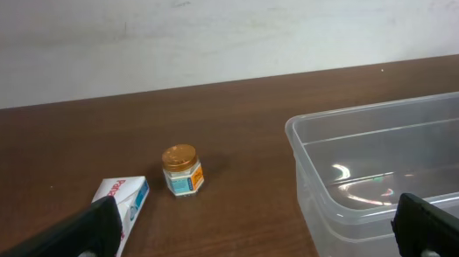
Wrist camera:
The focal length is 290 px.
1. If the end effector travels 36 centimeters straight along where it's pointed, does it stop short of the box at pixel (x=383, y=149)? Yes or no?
no
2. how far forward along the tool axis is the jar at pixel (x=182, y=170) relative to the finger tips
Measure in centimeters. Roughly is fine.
approx. 18 centimeters
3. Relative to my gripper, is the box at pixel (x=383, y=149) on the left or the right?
right
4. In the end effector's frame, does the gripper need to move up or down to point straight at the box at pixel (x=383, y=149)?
down
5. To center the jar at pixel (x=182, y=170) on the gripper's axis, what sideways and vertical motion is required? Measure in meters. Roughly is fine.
left: 0.09 meters, then down: 0.13 meters
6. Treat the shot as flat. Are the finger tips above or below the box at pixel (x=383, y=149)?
below
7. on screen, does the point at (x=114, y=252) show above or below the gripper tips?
below
